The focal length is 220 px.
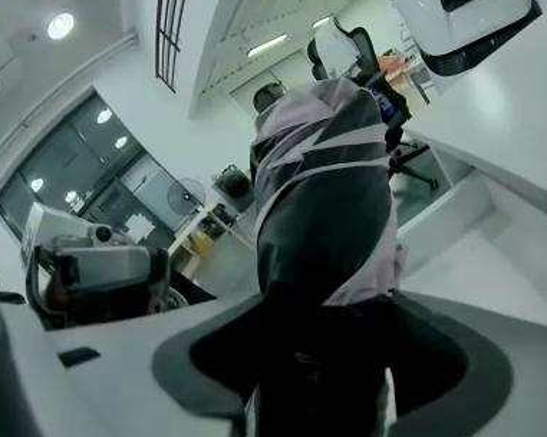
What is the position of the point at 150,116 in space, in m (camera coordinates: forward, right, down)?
(4.254, -2.751, -2.062)

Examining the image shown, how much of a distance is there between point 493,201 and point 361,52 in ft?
4.12

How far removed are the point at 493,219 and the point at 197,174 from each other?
16.405 feet

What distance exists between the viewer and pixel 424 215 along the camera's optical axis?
0.838 feet

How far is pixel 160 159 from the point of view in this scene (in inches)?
174.92

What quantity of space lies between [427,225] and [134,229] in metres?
5.33

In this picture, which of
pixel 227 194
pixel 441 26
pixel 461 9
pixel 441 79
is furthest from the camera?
pixel 227 194

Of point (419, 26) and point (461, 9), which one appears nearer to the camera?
point (461, 9)

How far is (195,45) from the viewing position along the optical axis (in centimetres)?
273.7

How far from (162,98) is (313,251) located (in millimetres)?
5543

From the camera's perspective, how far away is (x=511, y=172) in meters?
0.08

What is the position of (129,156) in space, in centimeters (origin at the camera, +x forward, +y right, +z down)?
(435.1, -313.5, -120.6)

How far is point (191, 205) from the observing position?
4.73 metres

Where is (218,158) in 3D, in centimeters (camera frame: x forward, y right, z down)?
(480.0, -124.9, -131.3)

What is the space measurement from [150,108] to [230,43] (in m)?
2.24

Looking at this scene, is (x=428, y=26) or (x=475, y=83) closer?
(x=475, y=83)

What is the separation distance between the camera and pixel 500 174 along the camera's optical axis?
9.1 centimetres

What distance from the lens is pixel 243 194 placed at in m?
4.25

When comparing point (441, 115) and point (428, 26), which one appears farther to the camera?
point (428, 26)

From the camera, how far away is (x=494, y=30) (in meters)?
0.30

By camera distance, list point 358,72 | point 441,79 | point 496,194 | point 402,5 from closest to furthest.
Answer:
point 496,194 → point 402,5 → point 441,79 → point 358,72

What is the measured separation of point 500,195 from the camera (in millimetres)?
184

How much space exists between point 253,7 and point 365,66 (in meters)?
3.02
